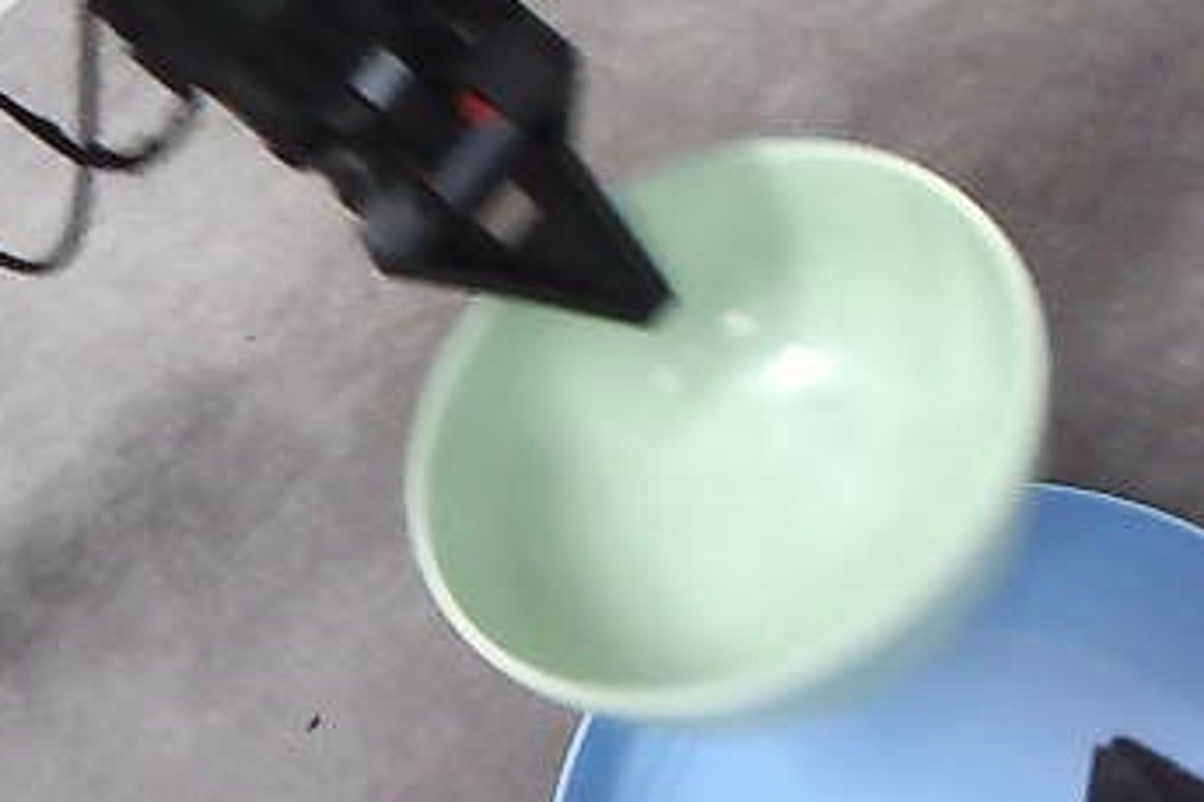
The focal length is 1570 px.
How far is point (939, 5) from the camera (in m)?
0.590
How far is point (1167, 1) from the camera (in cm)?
54.8
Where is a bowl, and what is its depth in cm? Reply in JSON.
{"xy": [701, 509], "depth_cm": 39.4}
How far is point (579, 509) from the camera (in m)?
0.395
